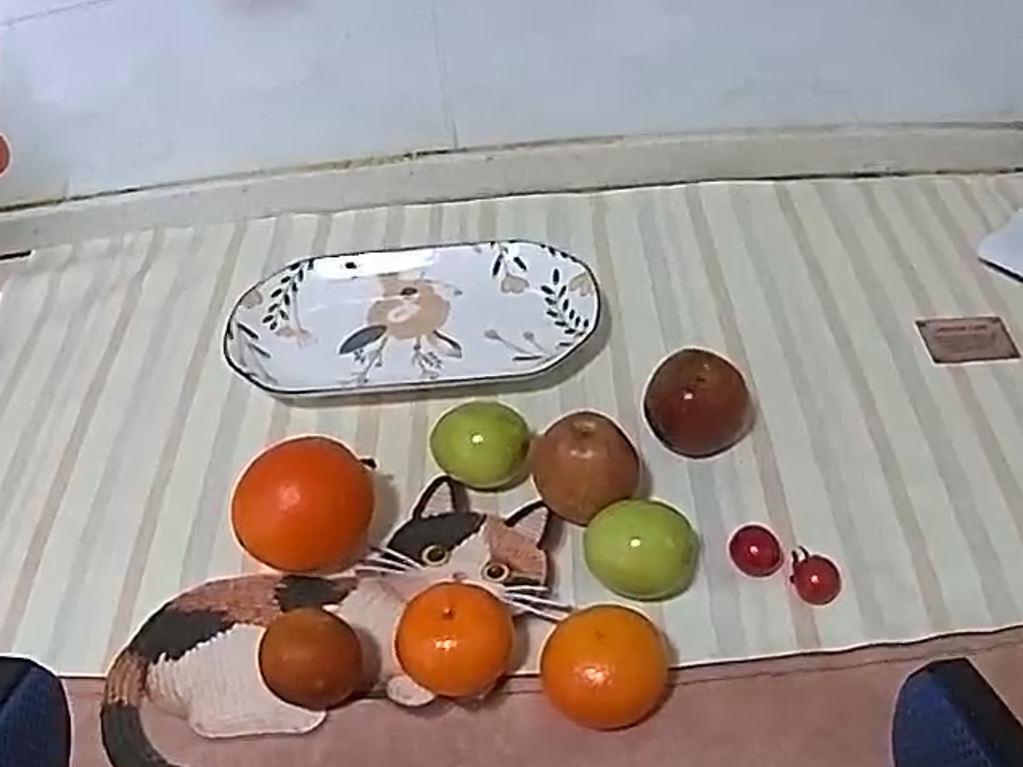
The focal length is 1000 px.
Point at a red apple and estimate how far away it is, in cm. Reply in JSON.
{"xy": [697, 402], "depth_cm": 59.9}
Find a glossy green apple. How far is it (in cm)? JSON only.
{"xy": [644, 549], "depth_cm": 53.3}
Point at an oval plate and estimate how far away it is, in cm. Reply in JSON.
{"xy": [473, 309], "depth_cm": 74.9}
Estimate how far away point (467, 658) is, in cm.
49.7
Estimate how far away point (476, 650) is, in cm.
49.8
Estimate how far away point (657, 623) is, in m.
0.541
